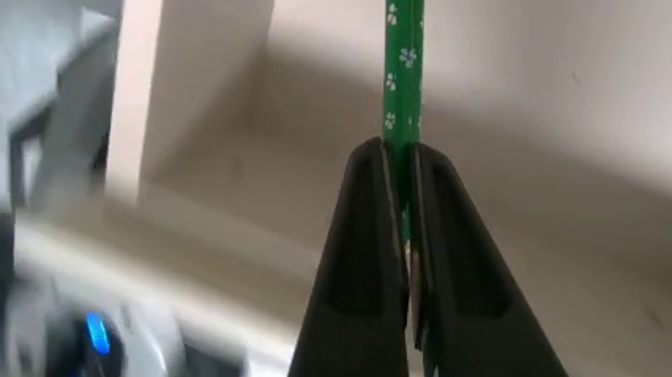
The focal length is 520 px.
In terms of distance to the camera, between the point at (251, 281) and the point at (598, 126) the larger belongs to the point at (598, 126).
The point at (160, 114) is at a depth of 10.9 inches.
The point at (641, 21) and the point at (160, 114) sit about 11.4 inches from each other.
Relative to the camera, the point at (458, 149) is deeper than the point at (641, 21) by 2.5 inches.
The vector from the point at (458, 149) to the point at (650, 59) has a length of 5.3 inches.
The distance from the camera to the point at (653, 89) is 12.7 inches.
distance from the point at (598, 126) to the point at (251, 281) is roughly 9.8 inches
